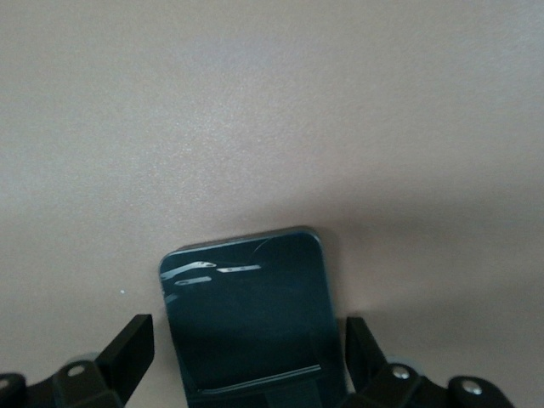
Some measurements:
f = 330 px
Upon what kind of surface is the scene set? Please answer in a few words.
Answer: A plain, light beige surface
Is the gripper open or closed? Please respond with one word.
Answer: Open
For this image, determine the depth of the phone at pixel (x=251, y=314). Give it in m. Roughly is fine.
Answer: 0.14 m
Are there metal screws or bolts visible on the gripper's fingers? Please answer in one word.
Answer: Yes
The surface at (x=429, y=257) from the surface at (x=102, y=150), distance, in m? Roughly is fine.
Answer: 0.16 m
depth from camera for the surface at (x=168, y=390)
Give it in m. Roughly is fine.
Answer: 0.16 m
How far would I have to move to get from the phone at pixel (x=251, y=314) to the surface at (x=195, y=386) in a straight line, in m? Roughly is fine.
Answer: 0.04 m
